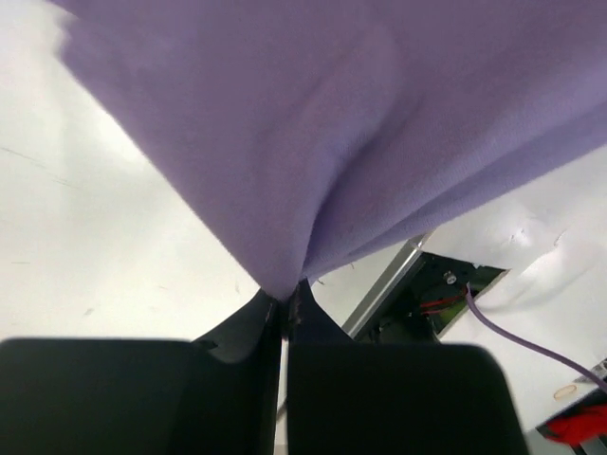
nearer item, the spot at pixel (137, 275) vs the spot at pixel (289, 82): spot at pixel (289, 82)
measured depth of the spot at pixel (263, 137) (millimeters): 220
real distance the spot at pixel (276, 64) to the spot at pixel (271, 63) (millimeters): 3
